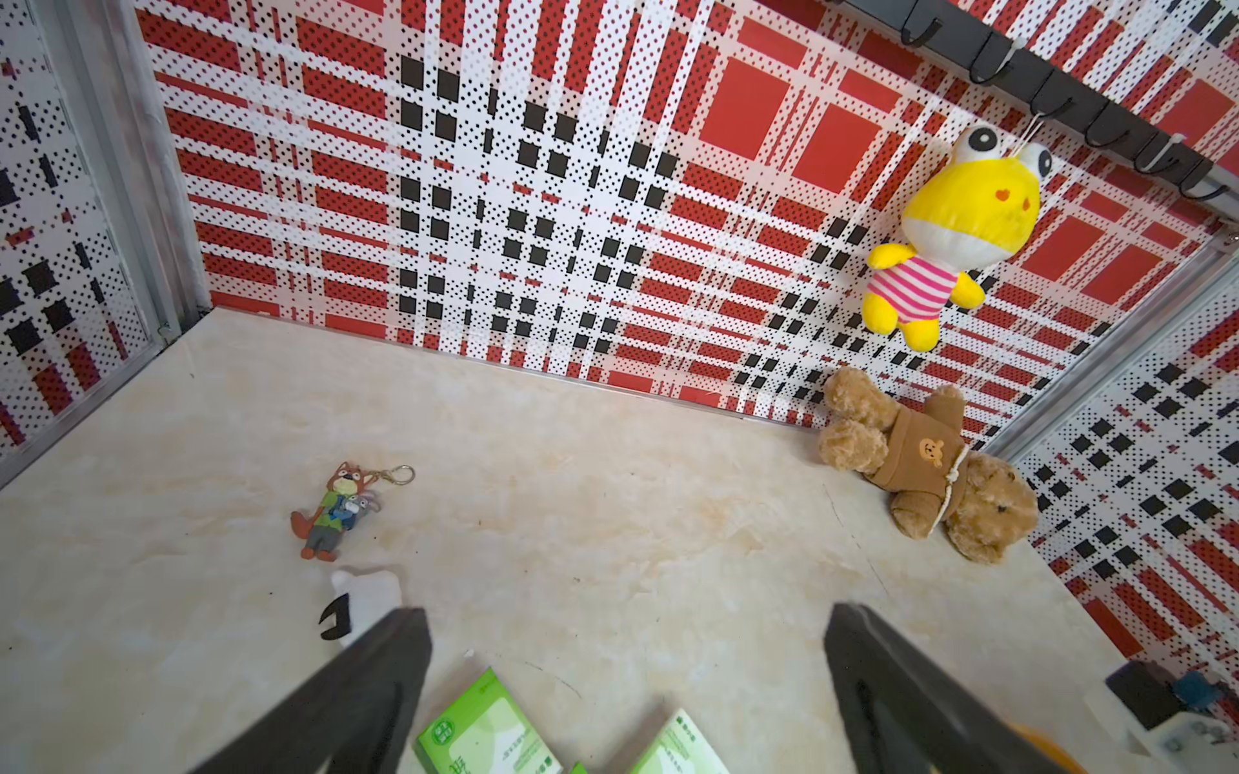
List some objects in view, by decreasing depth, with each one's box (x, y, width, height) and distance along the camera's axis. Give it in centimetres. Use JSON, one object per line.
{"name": "brown teddy bear", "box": [818, 367, 220, 197], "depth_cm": 56.7}
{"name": "yellow plush toy", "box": [862, 124, 191, 228], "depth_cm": 42.1}
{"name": "black hook rack", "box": [832, 0, 382, 192], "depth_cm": 37.2}
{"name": "fox keychain", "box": [291, 461, 125, 101], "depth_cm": 35.1}
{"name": "white and black toy", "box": [319, 570, 83, 78], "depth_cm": 29.4}
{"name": "green box", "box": [417, 669, 146, 105], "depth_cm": 26.3}

